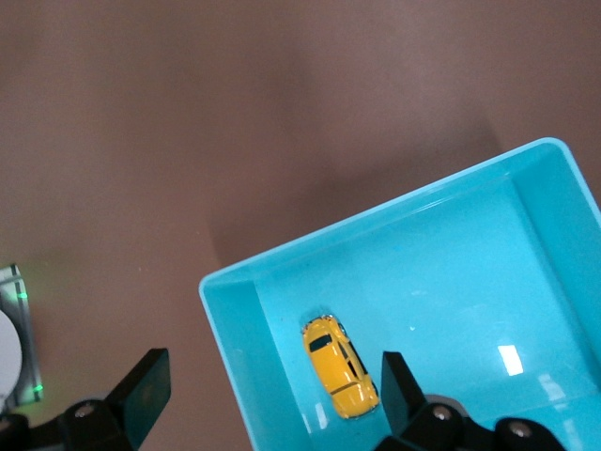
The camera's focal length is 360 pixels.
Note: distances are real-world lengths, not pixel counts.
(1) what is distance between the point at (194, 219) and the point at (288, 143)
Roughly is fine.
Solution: approximately 6 inches
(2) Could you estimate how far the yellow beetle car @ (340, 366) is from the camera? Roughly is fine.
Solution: approximately 14 inches
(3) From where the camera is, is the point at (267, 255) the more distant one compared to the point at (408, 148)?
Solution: no
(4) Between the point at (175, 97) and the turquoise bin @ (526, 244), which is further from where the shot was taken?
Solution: the point at (175, 97)
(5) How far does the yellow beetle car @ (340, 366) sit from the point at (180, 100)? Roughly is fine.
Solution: approximately 14 inches
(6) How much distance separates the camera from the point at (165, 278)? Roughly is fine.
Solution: approximately 18 inches
